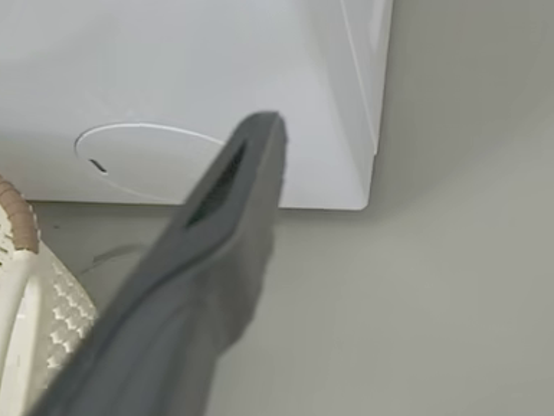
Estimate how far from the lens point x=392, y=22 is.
About 22.9 in.
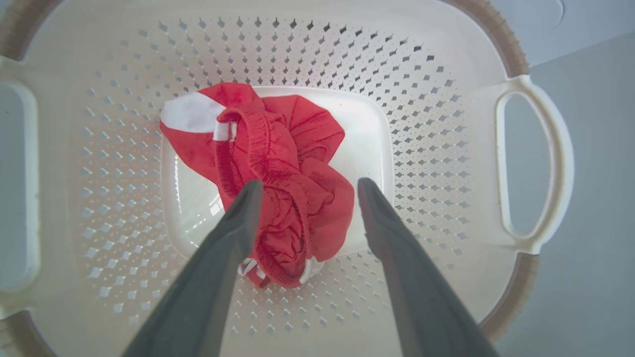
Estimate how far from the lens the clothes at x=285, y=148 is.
About 8.9 in.
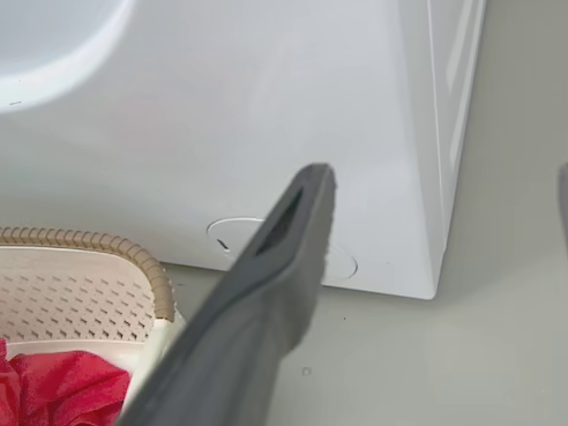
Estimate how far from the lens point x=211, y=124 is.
About 12.7 in.
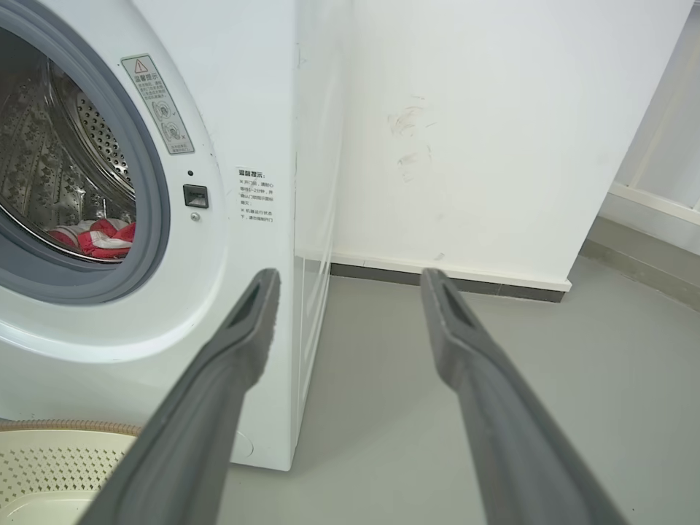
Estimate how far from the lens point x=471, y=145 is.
About 33.9 in.
